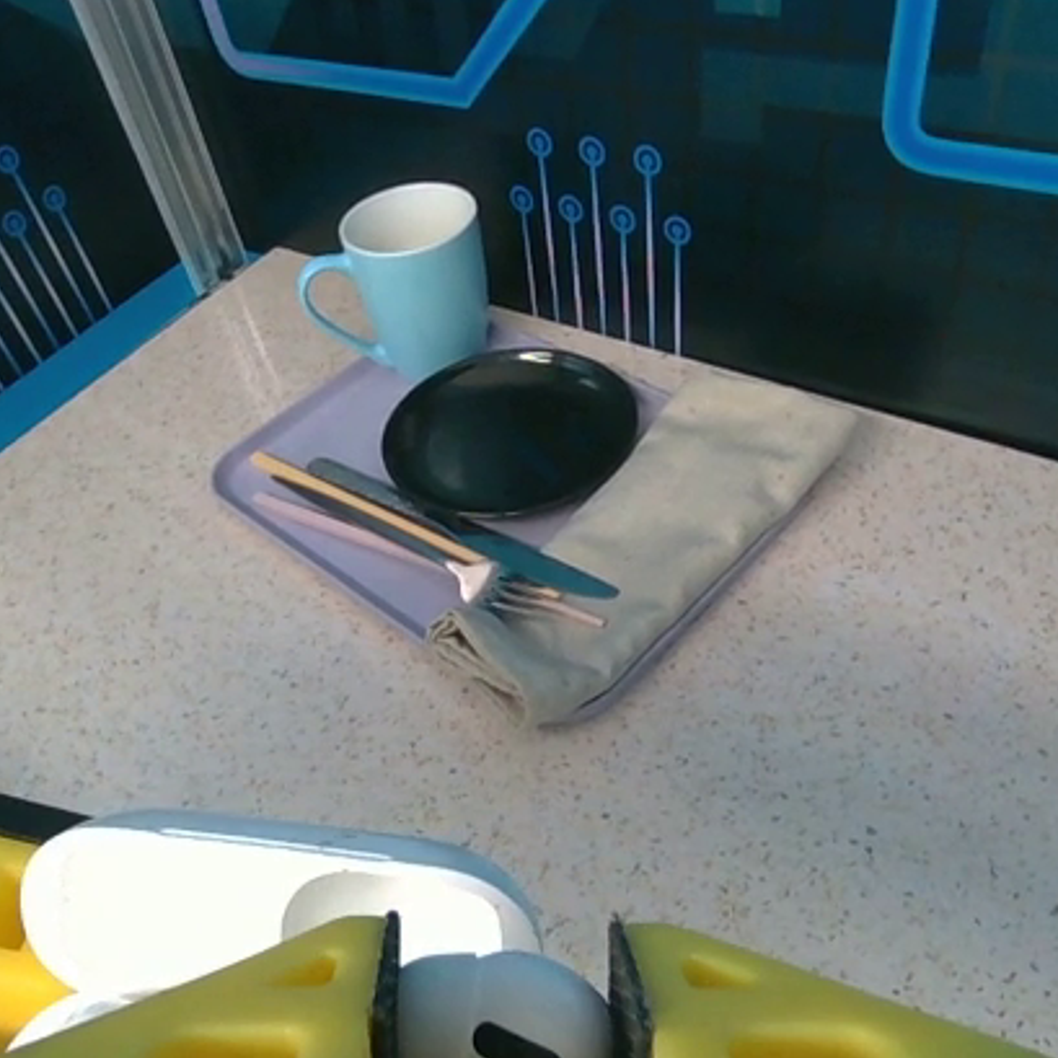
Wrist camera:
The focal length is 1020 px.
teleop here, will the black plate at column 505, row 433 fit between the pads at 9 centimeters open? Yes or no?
No

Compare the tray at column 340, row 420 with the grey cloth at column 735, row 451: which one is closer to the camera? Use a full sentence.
Of the tray at column 340, row 420 and the grey cloth at column 735, row 451, the camera is closer to the grey cloth.

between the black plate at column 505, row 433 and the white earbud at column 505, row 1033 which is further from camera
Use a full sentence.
Depth comparison of the black plate at column 505, row 433 and the white earbud at column 505, row 1033: the farther is the black plate.

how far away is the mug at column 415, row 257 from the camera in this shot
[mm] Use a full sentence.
The mug at column 415, row 257 appears at a camera distance of 578 millimeters.

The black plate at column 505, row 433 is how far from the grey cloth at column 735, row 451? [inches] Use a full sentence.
A straight line from the grey cloth at column 735, row 451 to the black plate at column 505, row 433 would be 5 inches long.

